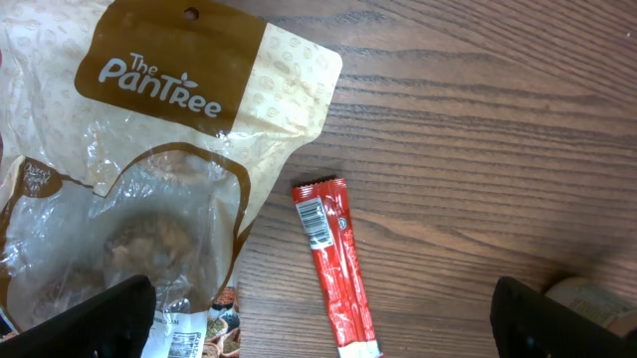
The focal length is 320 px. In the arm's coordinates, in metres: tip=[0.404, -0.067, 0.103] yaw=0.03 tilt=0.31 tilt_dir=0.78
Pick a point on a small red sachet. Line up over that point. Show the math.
Small red sachet: at (321, 202)
Going straight down, the gripper lands at: (276, 191)
Offset right in the picture ≈ 0.026 m
Offset up in the picture ≈ -0.005 m
Picture right, in the arm's axes = (cos(yaw), sin(yaw)) = (cos(0.03), sin(0.03)) = (1.000, 0.030)
Picture up, in the arm's axes = (-sin(yaw), cos(yaw)) = (-0.030, 1.000)
Move = offset right × picture right + offset up × picture up = 0.026 × (1.000, 0.030) + (-0.005) × (-0.030, 1.000) = (0.026, -0.004) m
Goal = tip + move = (0.404, -0.067) + (0.026, -0.004) = (0.430, -0.071) m
Distance to move = √(0.026² + (-0.004)²) = 0.026 m
Lined up before the move (within 0.02 m)? 0.026 ≥ 0.02, so no
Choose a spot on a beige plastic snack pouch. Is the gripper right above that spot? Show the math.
Beige plastic snack pouch: at (166, 93)
Going straight down, the gripper lands at: (276, 191)
Offset right in the picture ≈ -0.052 m
Offset up in the picture ≈ 0.059 m
Picture right, in the arm's axes = (cos(yaw), sin(yaw)) = (cos(0.03), sin(0.03)) = (1.000, 0.030)
Picture up, in the arm's axes = (-sin(yaw), cos(yaw)) = (-0.030, 1.000)
Move = offset right × picture right + offset up × picture up = -0.052 × (1.000, 0.030) + 0.059 × (-0.030, 1.000) = (-0.054, 0.057) m
Goal = tip + move = (0.404, -0.067) + (-0.054, 0.057) = (0.350, -0.010) m
Distance to move = √((-0.054)² + 0.057²) = 0.079 m
Lined up (within 0.02 m)? 0.079 ≥ 0.02, so no
